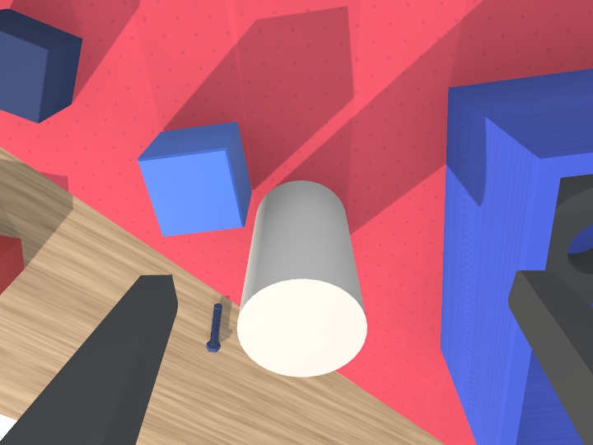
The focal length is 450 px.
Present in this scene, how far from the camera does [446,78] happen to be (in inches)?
7.93

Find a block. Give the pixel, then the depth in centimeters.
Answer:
(198, 179), 18.5 centimeters

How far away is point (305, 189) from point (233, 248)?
0.189 ft

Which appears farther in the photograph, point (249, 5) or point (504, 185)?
point (249, 5)

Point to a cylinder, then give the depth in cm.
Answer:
[301, 284], 15.5 cm

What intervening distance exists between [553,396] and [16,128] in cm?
30.3

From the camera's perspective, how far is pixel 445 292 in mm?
254

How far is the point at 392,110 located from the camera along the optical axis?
8.21 inches

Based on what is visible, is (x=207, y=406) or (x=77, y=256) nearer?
(x=77, y=256)

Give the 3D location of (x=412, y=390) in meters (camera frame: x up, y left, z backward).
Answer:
(-0.113, -0.078, -0.302)

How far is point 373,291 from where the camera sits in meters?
0.261

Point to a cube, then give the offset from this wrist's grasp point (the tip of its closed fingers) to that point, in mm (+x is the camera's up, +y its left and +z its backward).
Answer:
(35, 67), offset (76, 111, -55)

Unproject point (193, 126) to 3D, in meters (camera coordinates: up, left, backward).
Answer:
(0.046, 0.049, -0.213)

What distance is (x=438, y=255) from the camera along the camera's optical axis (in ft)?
0.815

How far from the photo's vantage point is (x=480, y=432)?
215 mm

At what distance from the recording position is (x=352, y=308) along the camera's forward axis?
16.0cm

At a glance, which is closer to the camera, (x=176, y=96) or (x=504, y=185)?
(x=504, y=185)

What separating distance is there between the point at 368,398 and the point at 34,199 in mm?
242

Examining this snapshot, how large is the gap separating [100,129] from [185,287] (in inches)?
3.92

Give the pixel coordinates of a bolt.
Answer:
(213, 340)

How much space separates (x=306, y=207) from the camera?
0.201 meters
